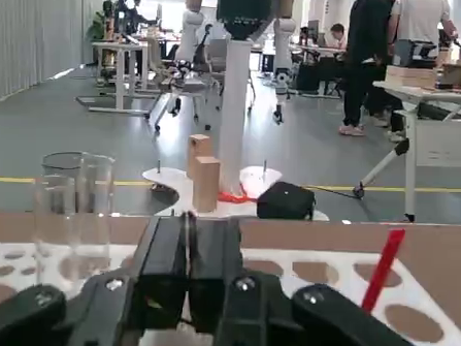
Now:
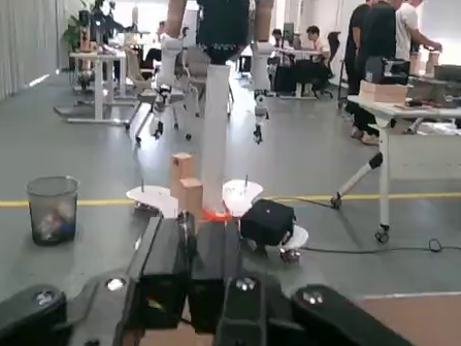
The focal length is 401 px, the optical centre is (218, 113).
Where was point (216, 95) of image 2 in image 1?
[234, 72]
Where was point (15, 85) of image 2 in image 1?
[40, 76]
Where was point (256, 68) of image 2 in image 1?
[278, 46]
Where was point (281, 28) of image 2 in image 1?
[305, 26]
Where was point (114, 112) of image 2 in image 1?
[136, 103]
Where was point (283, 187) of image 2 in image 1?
[302, 177]
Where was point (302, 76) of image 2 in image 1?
[326, 75]
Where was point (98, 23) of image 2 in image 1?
[122, 15]
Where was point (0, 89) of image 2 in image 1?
[25, 79]
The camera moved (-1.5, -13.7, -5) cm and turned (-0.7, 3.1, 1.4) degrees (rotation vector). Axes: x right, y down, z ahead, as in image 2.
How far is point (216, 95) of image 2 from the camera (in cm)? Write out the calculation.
Match in image 1: (234, 72)
Lens distortion: small
With the camera's turn undone = (234, 72) rotated by (0.7, -3.1, -1.4) degrees = (211, 67)
Parallax in y = 67 - 95 = -28 px
Pixels from centre = 67 - 113 = -46 px
Depth = (focal length * move down - pixels from centre * move ahead) / parallax = (401 * (-13.7) - (-46) * (-5)) / (-28) = (-5493.7 - 230) / (-28) = -5723.7 / (-28) = 204.4 cm
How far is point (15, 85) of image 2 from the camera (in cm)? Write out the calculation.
Match in image 1: (40, 76)
Lens distortion: small
With the camera's turn undone = (40, 76) rotated by (0.7, -3.1, -1.4) degrees = (12, 75)
Parallax in y = 75 - 85 = -10 px
Pixels from centre = 75 - 113 = -38 px
Depth = (focal length * move down - pixels from centre * move ahead) / parallax = (401 * (-13.7) - (-38) * (-5)) / (-10) = (-5493.7 - 190) / (-10) = -5683.7 / (-10) = 568.4 cm
